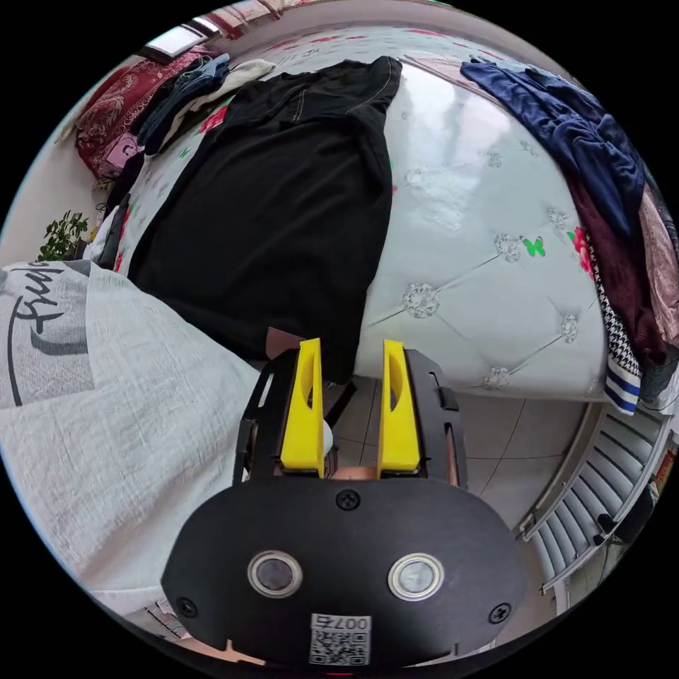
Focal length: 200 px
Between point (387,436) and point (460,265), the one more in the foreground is point (387,436).
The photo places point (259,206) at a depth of 222 millimetres.
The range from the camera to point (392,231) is 195 millimetres.
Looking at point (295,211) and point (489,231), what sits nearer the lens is point (489,231).
